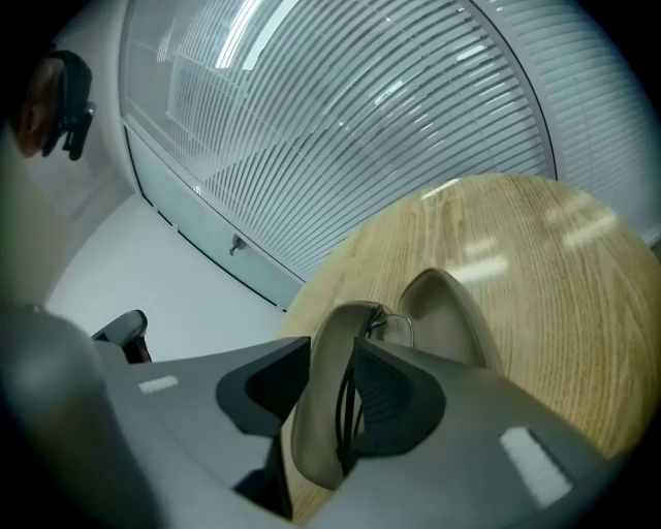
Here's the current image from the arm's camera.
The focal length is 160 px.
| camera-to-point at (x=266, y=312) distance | 164.1 cm. |
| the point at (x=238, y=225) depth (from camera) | 75.0 cm. |
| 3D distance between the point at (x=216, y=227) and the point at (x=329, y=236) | 78.8 cm. |
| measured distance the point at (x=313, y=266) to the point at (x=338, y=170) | 49.2 cm. |
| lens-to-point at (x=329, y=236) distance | 61.3 cm. |
